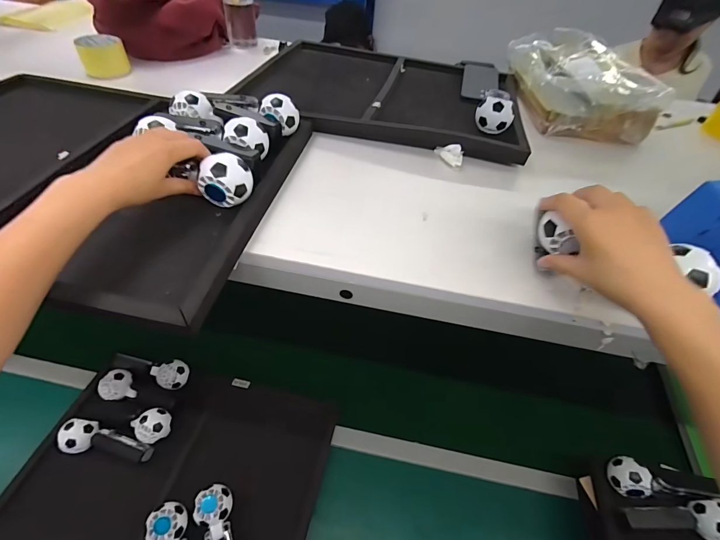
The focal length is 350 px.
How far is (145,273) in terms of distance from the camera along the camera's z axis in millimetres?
378

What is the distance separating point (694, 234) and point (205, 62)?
0.992 m

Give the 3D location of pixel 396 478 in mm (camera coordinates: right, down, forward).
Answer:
(76, 435, 732)

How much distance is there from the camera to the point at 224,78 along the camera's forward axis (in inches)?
31.13

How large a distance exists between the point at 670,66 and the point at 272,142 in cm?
159.3

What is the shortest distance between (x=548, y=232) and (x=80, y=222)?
0.462 m

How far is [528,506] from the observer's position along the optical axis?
28.16 inches

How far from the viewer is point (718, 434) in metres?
0.271

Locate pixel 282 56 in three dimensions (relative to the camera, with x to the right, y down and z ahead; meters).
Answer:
(-0.187, -0.515, 0.851)

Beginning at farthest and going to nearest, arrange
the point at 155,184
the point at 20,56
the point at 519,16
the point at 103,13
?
the point at 519,16
the point at 20,56
the point at 103,13
the point at 155,184

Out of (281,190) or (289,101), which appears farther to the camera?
(289,101)

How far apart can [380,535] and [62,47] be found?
1.344 m

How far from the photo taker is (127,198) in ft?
1.198

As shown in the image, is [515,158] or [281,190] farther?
[515,158]

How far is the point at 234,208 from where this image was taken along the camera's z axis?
45.0 cm

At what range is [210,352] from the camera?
2.720 feet

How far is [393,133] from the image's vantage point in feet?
2.045

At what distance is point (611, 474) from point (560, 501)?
11.6 cm

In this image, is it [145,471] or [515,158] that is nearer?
[515,158]

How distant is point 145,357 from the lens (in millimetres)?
807

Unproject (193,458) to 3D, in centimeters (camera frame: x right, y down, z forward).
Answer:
(-34.3, 38.8, 72.4)

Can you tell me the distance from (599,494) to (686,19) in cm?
134.9

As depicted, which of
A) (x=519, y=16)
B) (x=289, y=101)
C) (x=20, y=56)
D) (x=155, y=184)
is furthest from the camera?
(x=519, y=16)
